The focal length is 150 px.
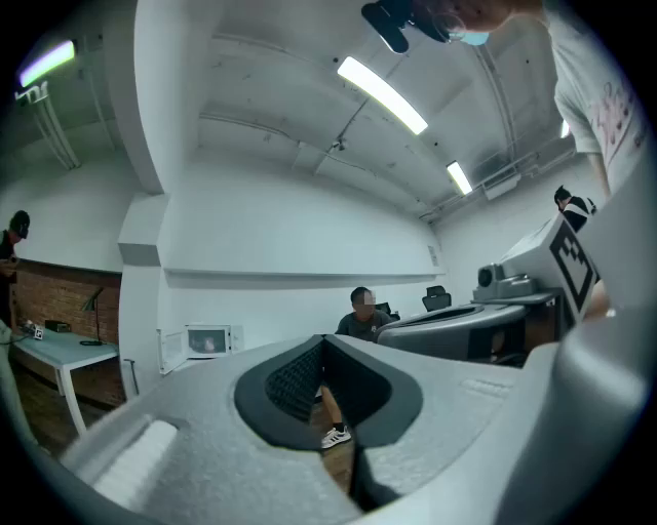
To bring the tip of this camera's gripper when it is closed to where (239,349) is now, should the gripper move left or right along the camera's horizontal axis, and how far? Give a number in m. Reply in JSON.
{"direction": "left", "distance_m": 0.647}

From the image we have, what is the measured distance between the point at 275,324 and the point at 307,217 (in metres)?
1.318

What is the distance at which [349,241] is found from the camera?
7.140ft

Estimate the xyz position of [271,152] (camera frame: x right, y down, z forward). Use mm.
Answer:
(-767, -1511, 1844)

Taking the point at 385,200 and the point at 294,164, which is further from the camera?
the point at 385,200

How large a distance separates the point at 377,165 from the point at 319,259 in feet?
6.892

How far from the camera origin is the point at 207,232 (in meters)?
1.267

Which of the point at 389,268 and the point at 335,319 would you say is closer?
the point at 335,319

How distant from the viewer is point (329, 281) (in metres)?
1.960

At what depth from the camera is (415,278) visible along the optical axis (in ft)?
10.087

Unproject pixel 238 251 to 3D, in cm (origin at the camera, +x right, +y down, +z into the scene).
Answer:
(-84.5, -7.8, 137.5)

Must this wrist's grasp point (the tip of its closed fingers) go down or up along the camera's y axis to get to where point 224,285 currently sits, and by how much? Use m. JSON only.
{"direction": "down", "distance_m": 0.199}

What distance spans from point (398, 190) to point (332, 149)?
1679 mm

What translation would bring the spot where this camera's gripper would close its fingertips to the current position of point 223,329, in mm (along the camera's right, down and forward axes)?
(-772, 466, 856)

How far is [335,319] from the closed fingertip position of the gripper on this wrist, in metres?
1.852

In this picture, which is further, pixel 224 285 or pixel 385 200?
pixel 385 200

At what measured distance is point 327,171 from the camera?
92.90 inches

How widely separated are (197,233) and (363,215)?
2.368 m

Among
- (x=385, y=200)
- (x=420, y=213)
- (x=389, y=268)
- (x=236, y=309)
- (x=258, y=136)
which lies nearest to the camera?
(x=236, y=309)

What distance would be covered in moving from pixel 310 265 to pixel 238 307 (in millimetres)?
869

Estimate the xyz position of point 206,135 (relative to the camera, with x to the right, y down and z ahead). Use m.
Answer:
(-1.520, -1.583, 1.346)

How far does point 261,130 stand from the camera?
1.518 metres

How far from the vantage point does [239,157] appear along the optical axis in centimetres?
169.3

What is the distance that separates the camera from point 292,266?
161.2 cm

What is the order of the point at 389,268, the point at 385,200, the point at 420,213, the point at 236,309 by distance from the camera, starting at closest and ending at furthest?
the point at 236,309 → the point at 389,268 → the point at 385,200 → the point at 420,213

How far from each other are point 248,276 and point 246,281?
0.058m

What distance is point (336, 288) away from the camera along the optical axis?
6.512ft
